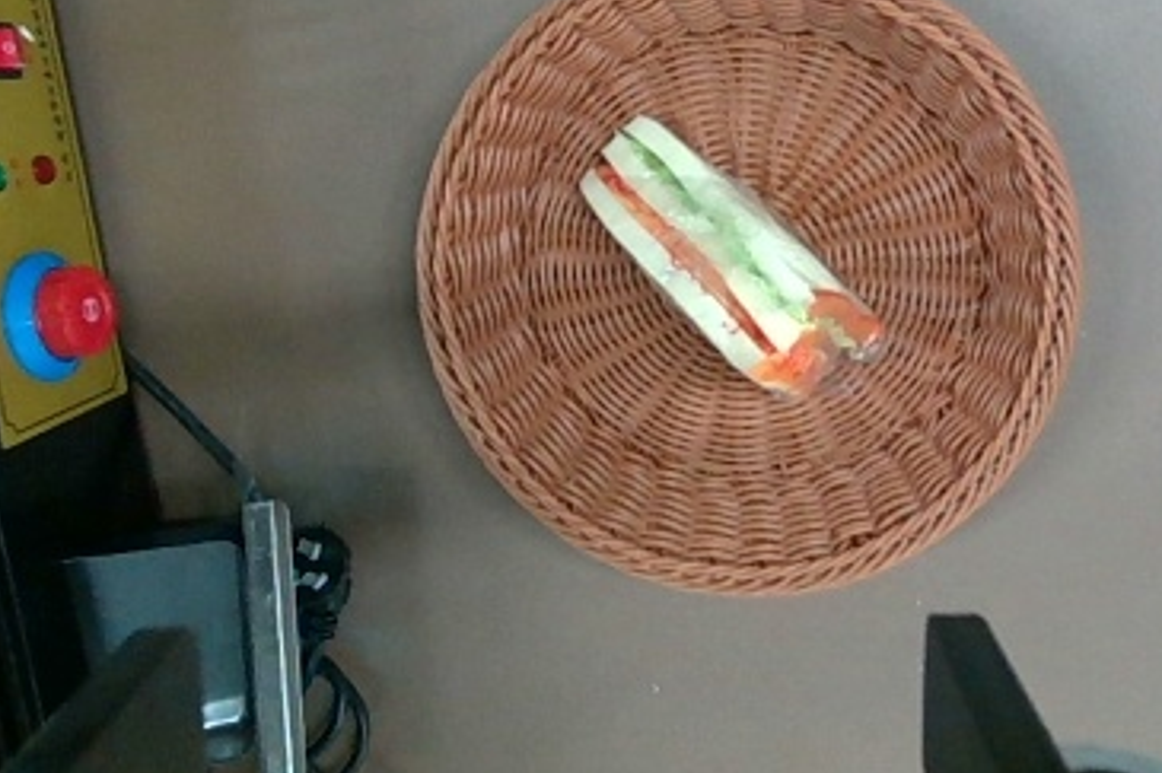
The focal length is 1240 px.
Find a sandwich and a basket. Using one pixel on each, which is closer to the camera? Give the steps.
Sandwich: pixel (727, 259), depth ≈ 49.7 cm
Basket: pixel (963, 411), depth ≈ 56.9 cm
Depths: 49.7 < 56.9
Closer: sandwich
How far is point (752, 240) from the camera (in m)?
0.498
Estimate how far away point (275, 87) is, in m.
0.605
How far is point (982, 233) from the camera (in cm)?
57.7
